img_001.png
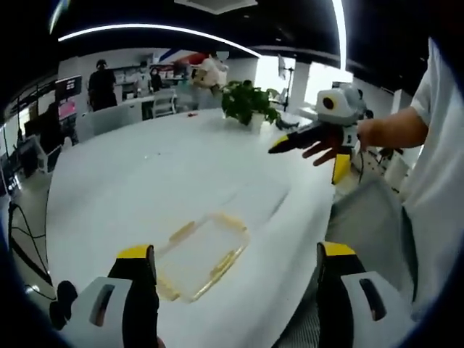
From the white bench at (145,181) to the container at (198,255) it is 27.3 cm.
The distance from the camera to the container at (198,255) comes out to 24.1 cm.
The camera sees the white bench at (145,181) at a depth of 38.8 cm.
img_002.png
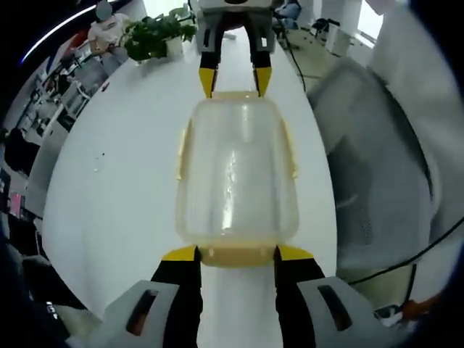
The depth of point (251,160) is 20.8 cm.
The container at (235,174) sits 20.5 cm from the camera.
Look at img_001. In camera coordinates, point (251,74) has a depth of 512.3 cm.
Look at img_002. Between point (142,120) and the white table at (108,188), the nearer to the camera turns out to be the white table at (108,188).
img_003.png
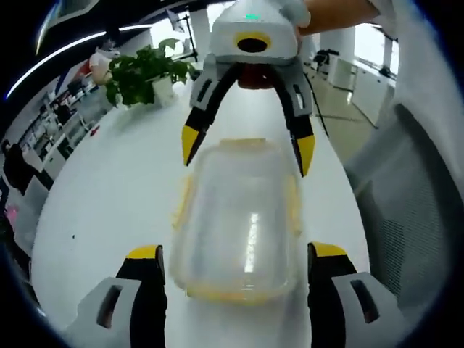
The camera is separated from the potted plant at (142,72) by 36.1 cm.
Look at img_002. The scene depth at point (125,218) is 25.5 cm.
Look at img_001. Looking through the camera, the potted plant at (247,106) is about 78.1 cm away.
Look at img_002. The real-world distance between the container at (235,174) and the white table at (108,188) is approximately 33.2 cm.
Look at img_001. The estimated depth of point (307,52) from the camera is 353.8 cm.
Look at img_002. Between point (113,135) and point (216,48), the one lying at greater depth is point (113,135).
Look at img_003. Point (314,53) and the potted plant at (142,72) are 390.5 cm apart.
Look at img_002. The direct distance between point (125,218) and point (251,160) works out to 28.3 cm.
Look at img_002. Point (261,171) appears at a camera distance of 20.3 cm.
